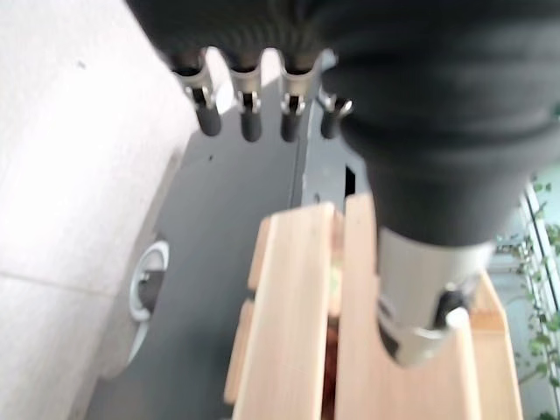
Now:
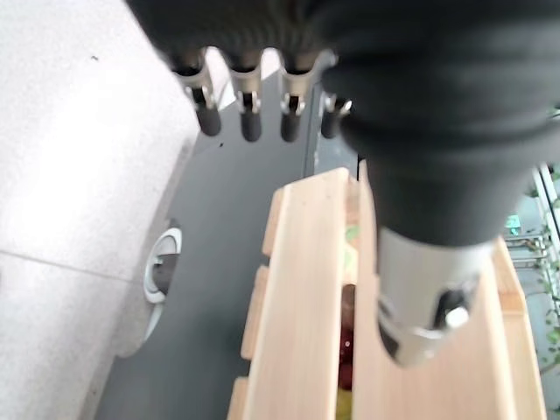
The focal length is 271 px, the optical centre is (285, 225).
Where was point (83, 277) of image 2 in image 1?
[66, 294]
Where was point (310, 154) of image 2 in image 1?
[299, 175]
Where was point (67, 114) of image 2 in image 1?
[51, 124]
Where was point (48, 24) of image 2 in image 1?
[33, 31]
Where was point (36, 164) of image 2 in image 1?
[17, 176]
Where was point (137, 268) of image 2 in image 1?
[123, 282]
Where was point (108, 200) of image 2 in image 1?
[92, 213]
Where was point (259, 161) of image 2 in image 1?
[249, 178]
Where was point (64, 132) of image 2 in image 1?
[47, 143]
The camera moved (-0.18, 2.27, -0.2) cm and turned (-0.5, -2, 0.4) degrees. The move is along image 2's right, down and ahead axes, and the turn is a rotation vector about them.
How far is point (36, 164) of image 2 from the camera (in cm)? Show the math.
Same point in image 1: (17, 176)
Lens distortion: small
Without the rotation = (17, 176) rotated by (0.5, 2, -0.4) degrees = (34, 177)
Shift in y = 177 - 164 = 13 px
Pixels from centre = 177 - 225 = -48 px
Depth = (focal length * move down - pixels from centre * move ahead) / shift = (271 * 2.27 - (-48) * (-0.2)) / 13 = (615.17 - 9.6) / 13 = 605.57 / 13 = 46.6 cm
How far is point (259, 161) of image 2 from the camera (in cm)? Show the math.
Same point in image 1: (249, 178)
Lens distortion: small
Without the rotation = (249, 178) rotated by (0.5, 2, -0.4) degrees = (258, 176)
Shift in y = 176 - 161 = 15 px
Pixels from centre = 176 - 225 = -49 px
Depth = (focal length * move down - pixels from centre * move ahead) / shift = (271 * 2.27 - (-49) * (-0.2)) / 15 = (615.17 - 9.8) / 15 = 605.37 / 15 = 40.4 cm
